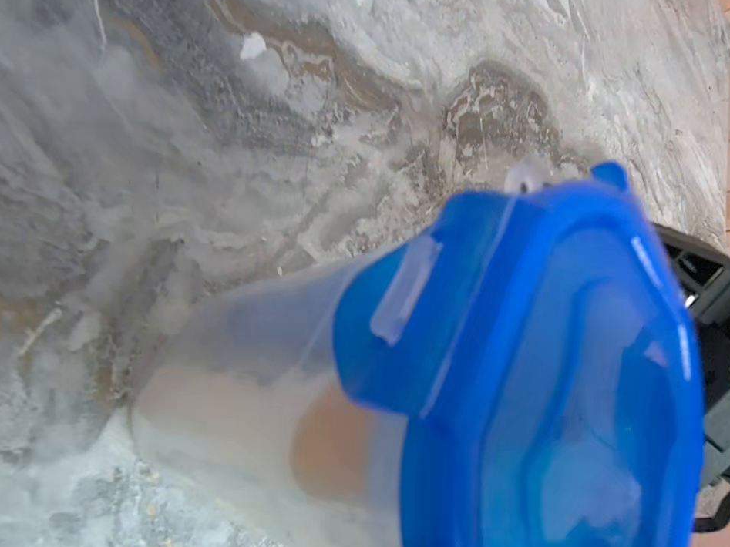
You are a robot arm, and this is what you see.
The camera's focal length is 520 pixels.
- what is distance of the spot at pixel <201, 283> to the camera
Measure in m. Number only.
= 0.193
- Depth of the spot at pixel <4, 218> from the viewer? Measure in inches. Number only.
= 6.4
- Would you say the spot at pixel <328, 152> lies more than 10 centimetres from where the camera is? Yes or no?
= Yes
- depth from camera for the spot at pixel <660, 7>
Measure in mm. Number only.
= 475
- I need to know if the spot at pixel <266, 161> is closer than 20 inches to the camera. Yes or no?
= Yes
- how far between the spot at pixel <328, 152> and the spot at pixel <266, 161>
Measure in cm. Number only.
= 2.9
